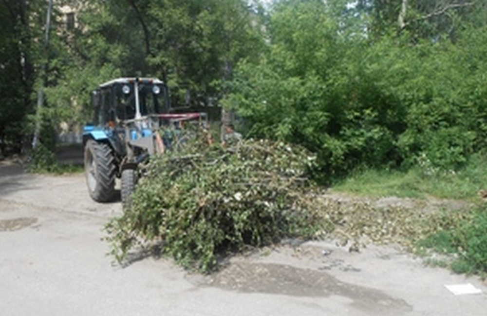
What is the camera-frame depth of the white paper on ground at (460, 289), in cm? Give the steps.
Edges: (444, 285), (481, 292)
Physical span across the view: about 38.0 cm
Span in the image = sqrt((481 - 444)^2 + (292 - 285)^2) = 38 px
Focal length: about 520 px
Distance = focal length * physical span / span in the image = 520 * 38.0 / 38 = 520.0 cm
